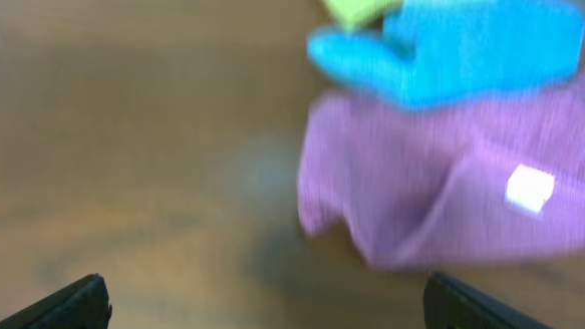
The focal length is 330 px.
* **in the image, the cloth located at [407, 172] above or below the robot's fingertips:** above
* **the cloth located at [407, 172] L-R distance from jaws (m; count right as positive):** 0.108
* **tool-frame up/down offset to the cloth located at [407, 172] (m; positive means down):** 0.024
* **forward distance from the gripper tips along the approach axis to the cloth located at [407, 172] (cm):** 15.0
